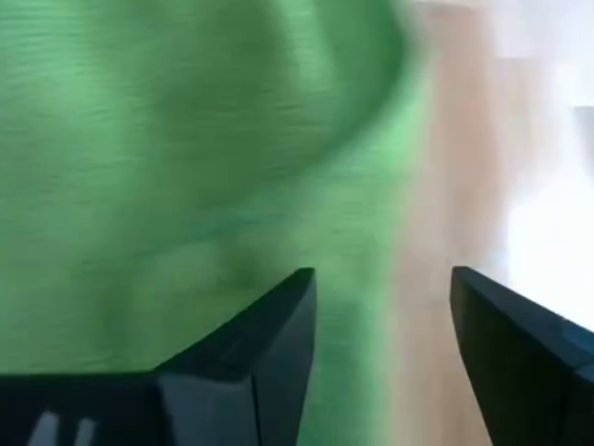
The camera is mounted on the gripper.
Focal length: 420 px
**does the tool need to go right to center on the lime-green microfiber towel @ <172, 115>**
no

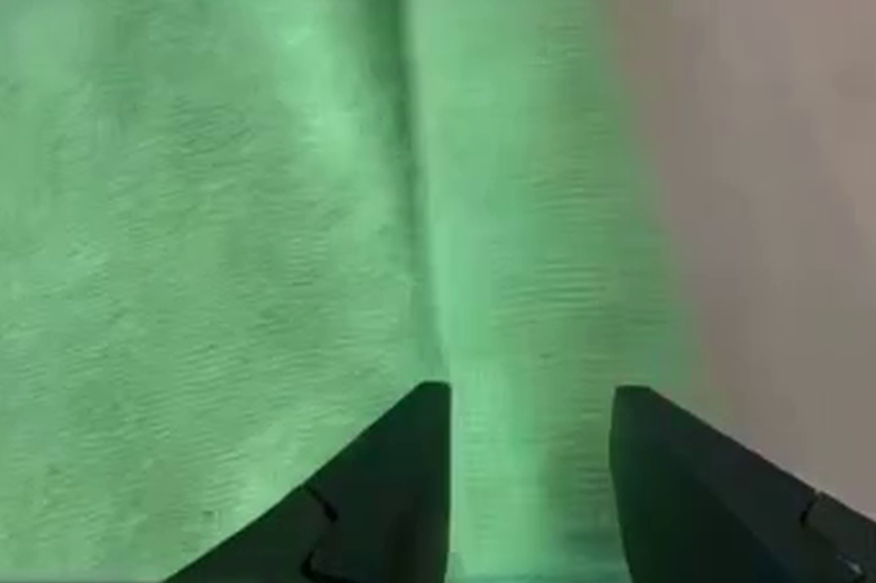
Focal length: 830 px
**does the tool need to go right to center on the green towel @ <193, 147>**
no

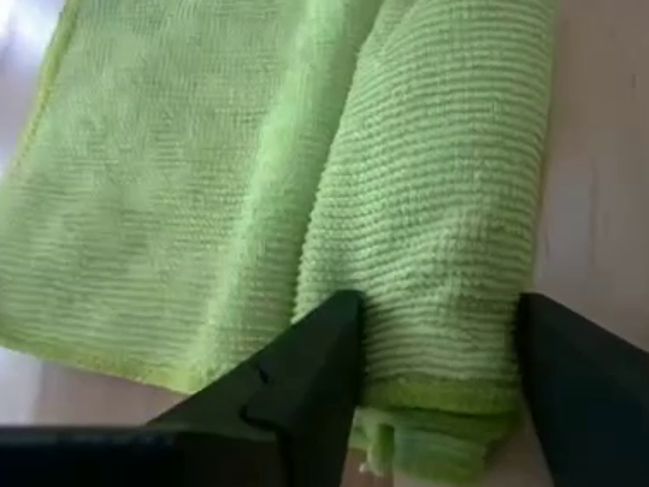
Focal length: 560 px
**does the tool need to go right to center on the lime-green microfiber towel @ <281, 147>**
no

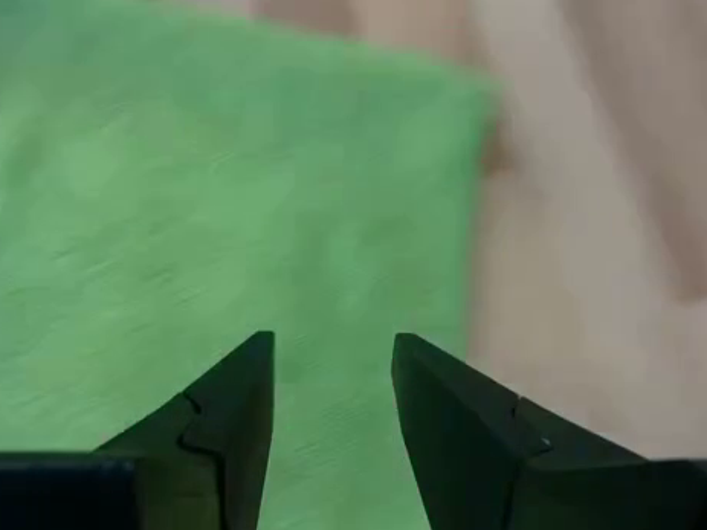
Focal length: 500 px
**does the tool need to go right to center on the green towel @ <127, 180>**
no

